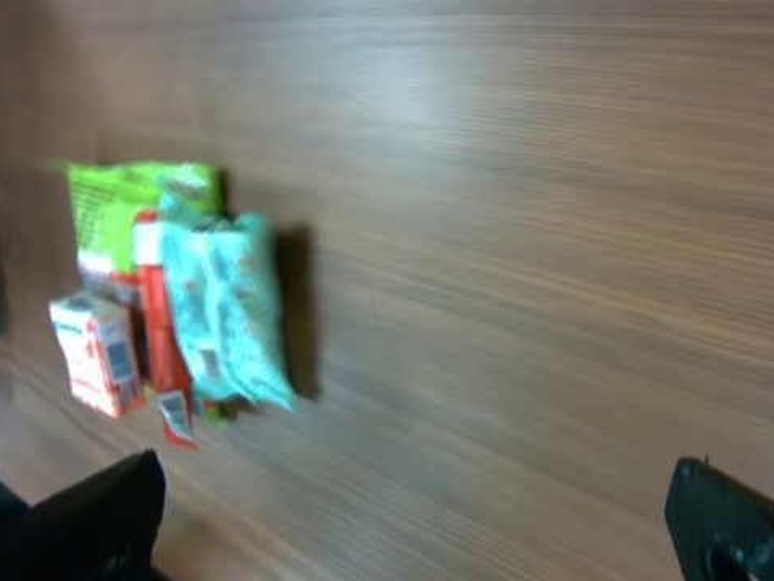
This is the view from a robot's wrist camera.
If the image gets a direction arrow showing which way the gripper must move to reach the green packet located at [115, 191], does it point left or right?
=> Left
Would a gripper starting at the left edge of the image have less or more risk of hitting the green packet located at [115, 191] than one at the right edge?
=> More
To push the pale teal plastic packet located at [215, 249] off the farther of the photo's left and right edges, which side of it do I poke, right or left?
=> Left
